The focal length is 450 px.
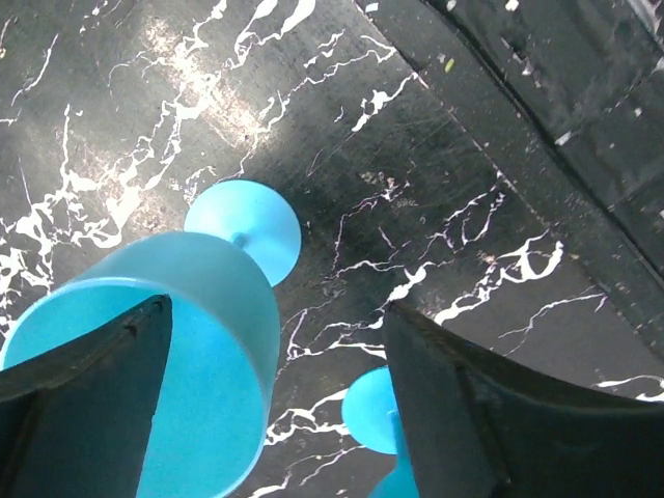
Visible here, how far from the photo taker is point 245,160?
0.870ft

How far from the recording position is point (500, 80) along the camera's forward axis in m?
0.254

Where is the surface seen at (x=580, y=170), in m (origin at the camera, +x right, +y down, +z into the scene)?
(0.139, -0.044, 0.269)

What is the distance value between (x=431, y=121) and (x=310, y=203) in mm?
82

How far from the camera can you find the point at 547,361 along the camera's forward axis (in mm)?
307

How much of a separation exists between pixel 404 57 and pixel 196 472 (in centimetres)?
22.3

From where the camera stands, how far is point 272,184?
27.0 cm

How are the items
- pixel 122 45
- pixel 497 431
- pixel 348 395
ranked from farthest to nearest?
1. pixel 348 395
2. pixel 122 45
3. pixel 497 431

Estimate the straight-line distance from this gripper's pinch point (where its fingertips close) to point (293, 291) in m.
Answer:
0.145

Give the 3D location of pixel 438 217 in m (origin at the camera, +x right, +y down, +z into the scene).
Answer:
(0.062, -0.019, 0.276)

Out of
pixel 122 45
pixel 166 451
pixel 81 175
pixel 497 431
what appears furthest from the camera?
pixel 81 175

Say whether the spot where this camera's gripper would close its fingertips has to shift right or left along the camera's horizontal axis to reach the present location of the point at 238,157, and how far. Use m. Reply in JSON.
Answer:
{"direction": "left", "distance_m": 0.037}

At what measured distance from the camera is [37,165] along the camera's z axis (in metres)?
0.266

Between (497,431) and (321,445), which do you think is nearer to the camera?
(497,431)

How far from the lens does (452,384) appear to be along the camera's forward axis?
0.092m

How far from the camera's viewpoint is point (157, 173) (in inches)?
10.55

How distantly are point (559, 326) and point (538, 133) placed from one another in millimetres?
122

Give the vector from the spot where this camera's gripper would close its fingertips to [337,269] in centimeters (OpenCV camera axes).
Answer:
(2.2, -0.6, 14.0)

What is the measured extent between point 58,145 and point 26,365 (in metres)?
0.230

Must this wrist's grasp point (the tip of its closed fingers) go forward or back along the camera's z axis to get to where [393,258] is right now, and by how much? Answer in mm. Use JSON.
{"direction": "forward", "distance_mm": 137}

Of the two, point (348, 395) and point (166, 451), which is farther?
point (348, 395)

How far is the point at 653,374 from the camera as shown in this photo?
1.014 feet

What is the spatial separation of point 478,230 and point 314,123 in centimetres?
11.6

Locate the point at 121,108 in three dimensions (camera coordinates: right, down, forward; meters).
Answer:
(-0.125, -0.084, 0.255)

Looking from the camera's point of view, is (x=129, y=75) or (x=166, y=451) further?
(x=129, y=75)

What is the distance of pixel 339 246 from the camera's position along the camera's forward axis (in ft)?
0.927

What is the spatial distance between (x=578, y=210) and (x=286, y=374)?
21.0 centimetres
